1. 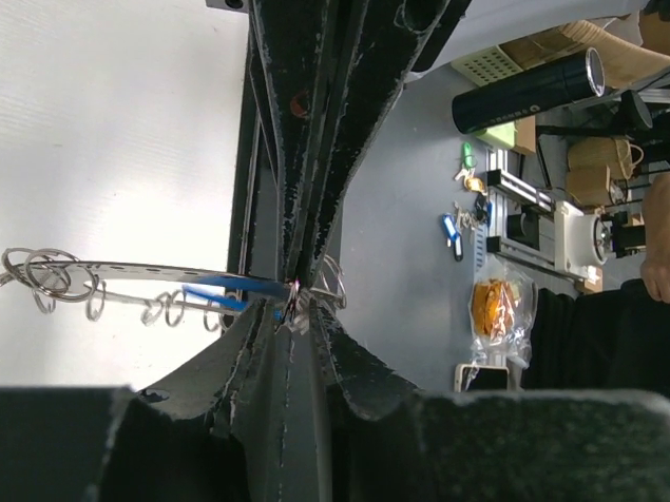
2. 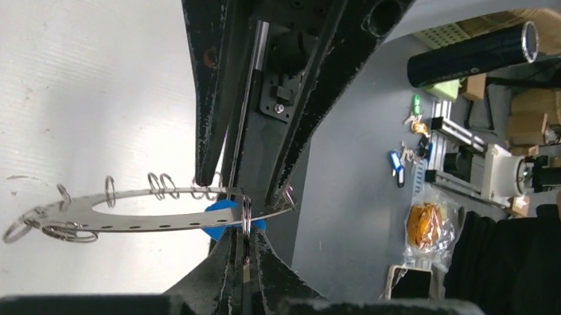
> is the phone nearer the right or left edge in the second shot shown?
right
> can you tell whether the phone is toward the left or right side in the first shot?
right
